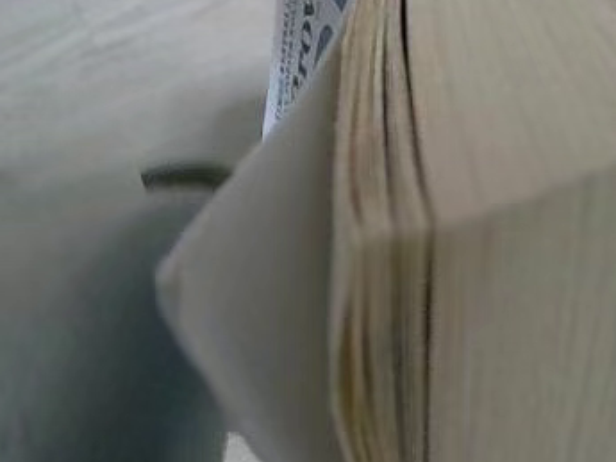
Operator: Give me the depth of the spot at pixel (106, 99). [millimeters]
Robot: roughly 656 mm
Operator: Camera distance of the spot at pixel (529, 211), in millimeters?
Robot: roughly 57 mm
Operator: In the actual world, the spot at pixel (529, 211) is how far from the spot at pixel (106, 99), in millimeters?
Robot: roughly 638 mm
Operator: Estimate the real-world distance between the spot at pixel (84, 81) and the spot at pixel (41, 127). [millimeters]
Robot: roughly 55 mm
Operator: What's the camera depth reading for the spot at pixel (127, 157), in millimeters?
Robot: roughly 663 mm
Operator: Could you estimate how far the spot at pixel (9, 181) is from the camera, in millimeters?
Robot: roughly 671 mm
